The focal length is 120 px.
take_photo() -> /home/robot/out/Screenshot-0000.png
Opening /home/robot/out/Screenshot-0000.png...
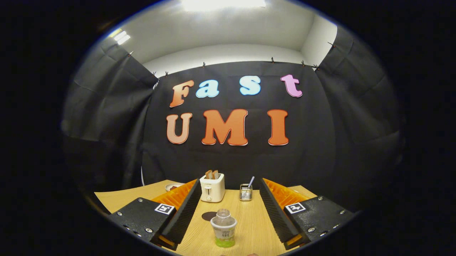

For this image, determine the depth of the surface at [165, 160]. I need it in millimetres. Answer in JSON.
{"estimate_mm": 891}
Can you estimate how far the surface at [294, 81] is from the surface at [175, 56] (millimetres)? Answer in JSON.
{"estimate_mm": 2241}
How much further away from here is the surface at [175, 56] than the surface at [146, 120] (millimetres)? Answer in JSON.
{"estimate_mm": 613}
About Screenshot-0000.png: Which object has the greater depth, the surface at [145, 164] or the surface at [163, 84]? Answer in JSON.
{"estimate": "surface at [163, 84]"}
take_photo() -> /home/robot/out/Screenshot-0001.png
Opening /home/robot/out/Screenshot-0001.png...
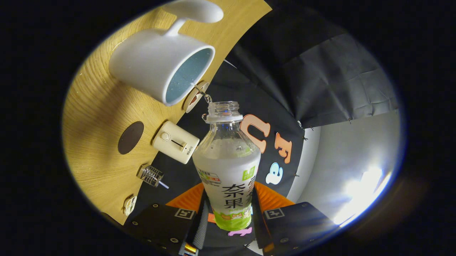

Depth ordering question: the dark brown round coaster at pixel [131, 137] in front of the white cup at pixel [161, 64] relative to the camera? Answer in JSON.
{"estimate": false}
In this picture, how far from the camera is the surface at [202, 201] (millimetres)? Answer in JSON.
{"estimate_mm": 89}
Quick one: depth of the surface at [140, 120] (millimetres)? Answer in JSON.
{"estimate_mm": 175}
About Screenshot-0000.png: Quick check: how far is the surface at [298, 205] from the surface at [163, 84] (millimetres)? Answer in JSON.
{"estimate_mm": 1610}
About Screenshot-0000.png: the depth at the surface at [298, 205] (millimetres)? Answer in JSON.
{"estimate_mm": 63}
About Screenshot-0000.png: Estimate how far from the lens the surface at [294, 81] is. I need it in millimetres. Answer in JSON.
{"estimate_mm": 859}
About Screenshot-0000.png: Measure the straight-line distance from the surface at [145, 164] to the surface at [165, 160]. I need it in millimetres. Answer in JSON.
{"estimate_mm": 303}
